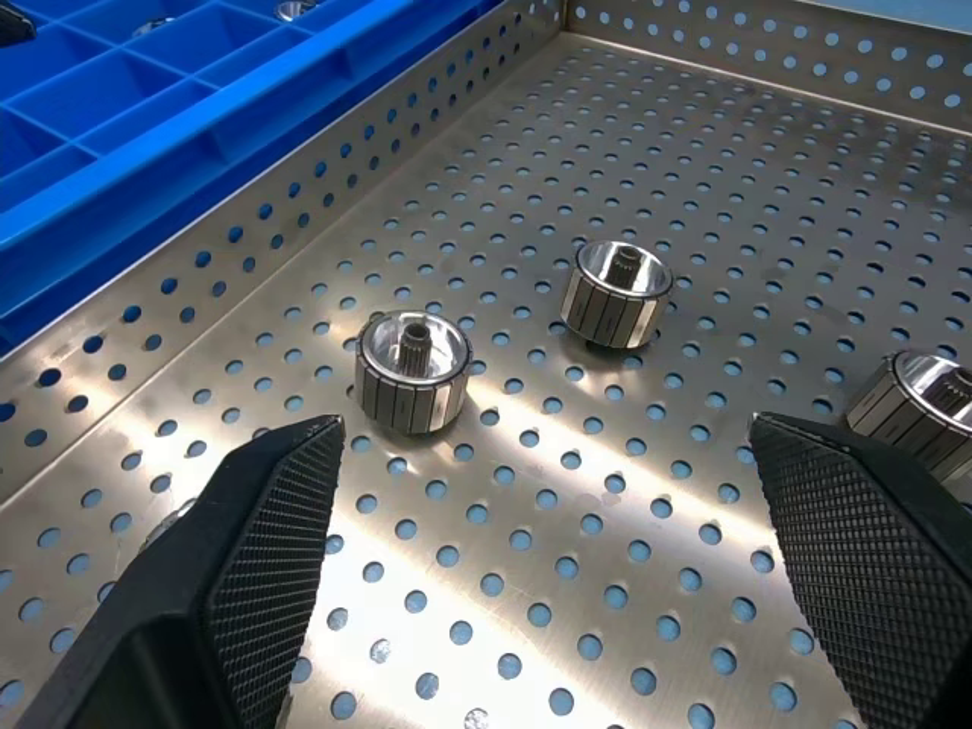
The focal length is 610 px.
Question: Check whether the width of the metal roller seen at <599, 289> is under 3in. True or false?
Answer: true

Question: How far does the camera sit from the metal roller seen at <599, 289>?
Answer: about 8.2in

